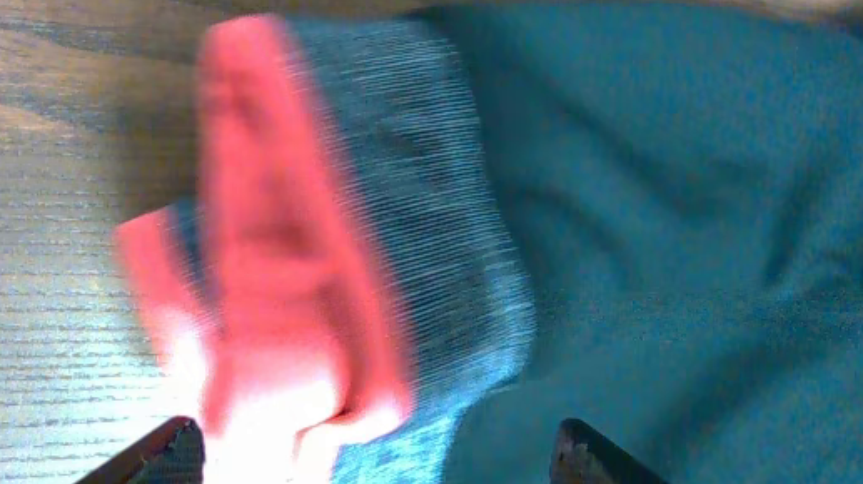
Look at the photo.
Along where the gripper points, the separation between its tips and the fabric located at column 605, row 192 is 9.2 cm.
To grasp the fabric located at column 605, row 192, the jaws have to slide right.
